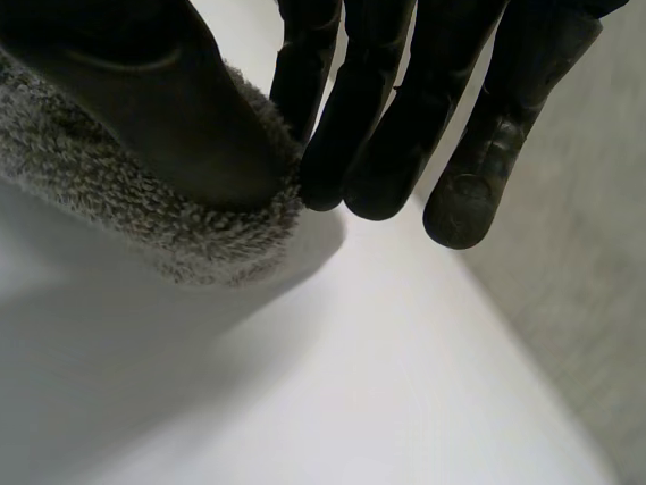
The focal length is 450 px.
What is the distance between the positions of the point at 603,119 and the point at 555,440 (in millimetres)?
407

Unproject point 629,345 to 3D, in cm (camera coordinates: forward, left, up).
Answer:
(57.5, -39.4, -13.3)

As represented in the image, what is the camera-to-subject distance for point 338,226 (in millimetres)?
467

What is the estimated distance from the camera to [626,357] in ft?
1.900

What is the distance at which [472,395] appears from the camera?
47.1 cm

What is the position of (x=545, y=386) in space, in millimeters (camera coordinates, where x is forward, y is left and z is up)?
(627, -312, -202)

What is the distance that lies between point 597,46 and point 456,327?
0.387 metres

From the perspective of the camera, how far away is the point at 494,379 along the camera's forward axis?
1.747 ft

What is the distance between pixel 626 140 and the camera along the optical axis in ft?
1.803

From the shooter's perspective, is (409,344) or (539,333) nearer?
(409,344)

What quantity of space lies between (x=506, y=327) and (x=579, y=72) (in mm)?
350

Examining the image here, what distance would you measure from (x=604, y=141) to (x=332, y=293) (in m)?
0.415

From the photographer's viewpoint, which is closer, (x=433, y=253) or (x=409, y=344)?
(x=409, y=344)

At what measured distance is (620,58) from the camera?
1.779ft

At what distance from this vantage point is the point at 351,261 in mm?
452

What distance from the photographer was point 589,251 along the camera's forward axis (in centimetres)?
58.2

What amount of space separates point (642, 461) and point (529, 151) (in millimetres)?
433

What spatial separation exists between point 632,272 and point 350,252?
37.8 centimetres

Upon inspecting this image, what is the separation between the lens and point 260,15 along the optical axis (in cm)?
64.3

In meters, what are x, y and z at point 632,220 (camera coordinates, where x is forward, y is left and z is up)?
(0.557, -0.385, 0.027)
